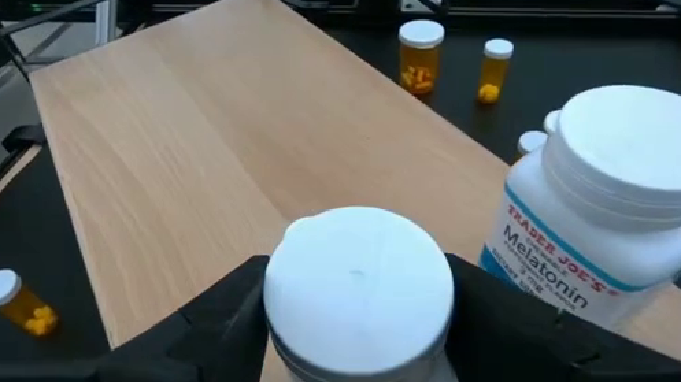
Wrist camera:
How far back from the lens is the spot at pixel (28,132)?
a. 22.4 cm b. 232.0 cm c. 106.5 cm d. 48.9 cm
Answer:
d. 48.9 cm
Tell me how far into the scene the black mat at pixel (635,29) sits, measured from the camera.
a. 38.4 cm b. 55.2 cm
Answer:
b. 55.2 cm
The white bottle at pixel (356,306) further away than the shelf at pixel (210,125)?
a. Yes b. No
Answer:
b. No
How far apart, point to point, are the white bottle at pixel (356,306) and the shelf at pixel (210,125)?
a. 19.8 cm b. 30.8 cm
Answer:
a. 19.8 cm
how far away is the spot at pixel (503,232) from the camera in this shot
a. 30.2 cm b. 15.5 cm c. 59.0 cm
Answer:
b. 15.5 cm
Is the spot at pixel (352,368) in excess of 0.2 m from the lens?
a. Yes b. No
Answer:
b. No
